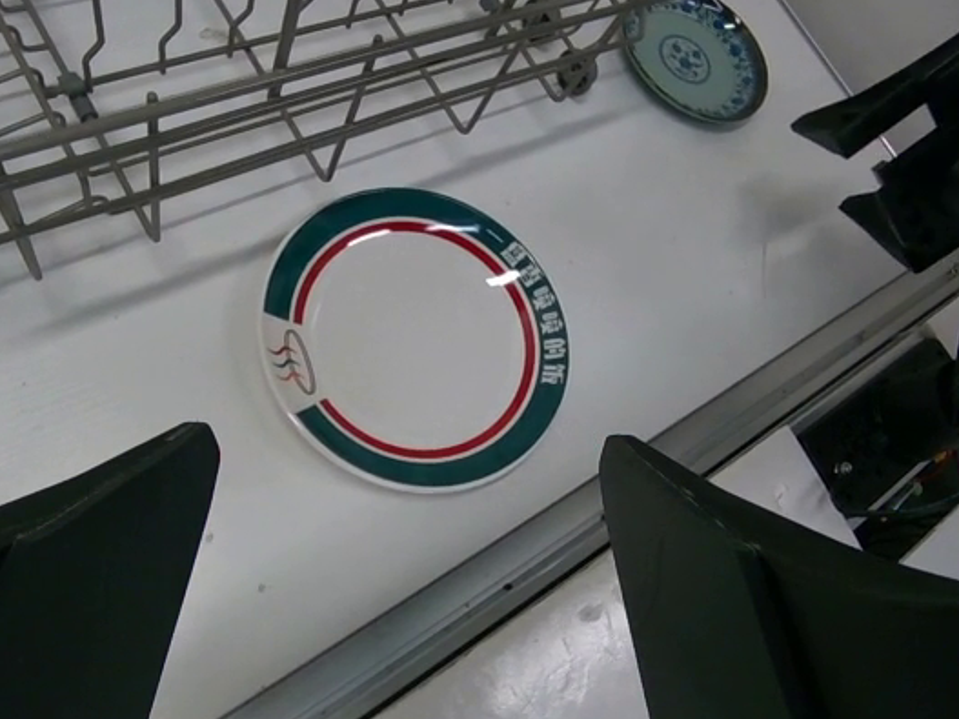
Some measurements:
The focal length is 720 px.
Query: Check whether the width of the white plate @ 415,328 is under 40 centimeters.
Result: yep
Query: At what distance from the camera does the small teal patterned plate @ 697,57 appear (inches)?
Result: 25 inches
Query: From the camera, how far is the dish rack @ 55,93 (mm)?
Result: 406 millimeters
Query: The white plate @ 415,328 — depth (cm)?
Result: 45 centimeters
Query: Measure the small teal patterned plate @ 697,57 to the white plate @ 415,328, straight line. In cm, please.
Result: 40 centimeters
